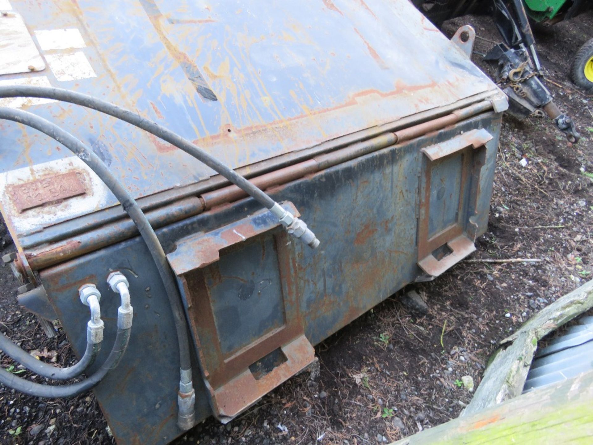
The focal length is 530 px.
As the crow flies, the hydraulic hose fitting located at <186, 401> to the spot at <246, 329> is 172 millimetres.
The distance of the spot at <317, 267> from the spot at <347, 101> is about 371 millimetres.
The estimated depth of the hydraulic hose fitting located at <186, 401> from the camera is 954 millimetres.
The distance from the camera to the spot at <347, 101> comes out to 1159 millimetres.
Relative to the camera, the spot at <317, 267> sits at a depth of 1138 millimetres.
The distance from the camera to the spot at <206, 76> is 1031 millimetres.
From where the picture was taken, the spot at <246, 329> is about 1036 millimetres away.
